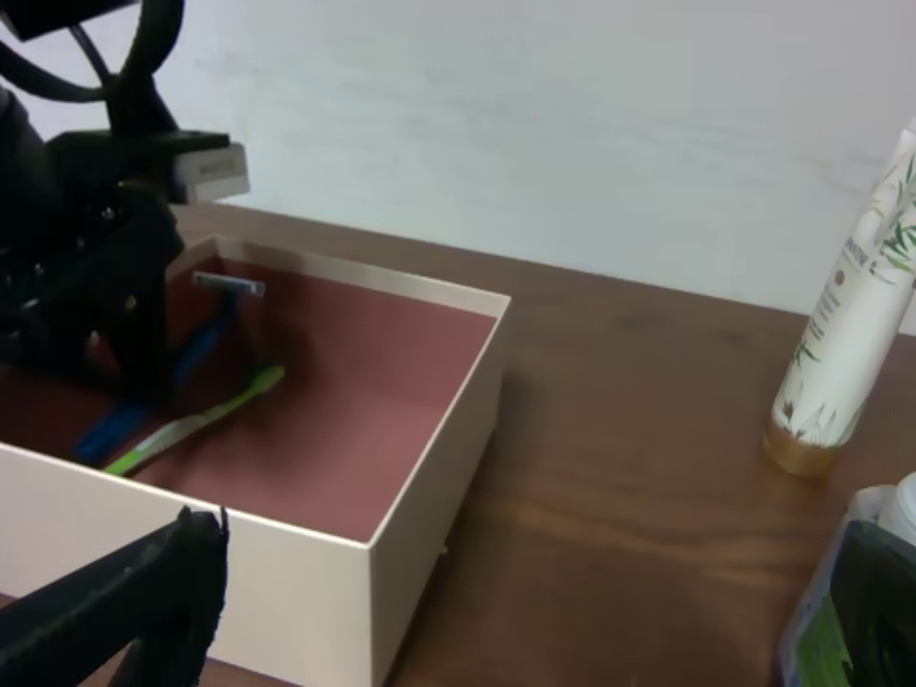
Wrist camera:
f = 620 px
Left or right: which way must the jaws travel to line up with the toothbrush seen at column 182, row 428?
left
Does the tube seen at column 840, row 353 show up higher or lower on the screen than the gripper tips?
higher
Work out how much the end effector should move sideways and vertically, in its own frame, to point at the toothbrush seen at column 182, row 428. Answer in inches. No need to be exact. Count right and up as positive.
-8, -5
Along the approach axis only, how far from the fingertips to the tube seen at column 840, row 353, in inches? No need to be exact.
9
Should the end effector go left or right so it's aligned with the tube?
right
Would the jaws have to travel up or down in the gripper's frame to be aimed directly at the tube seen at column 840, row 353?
down
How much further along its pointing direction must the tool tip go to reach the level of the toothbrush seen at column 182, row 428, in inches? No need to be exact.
9
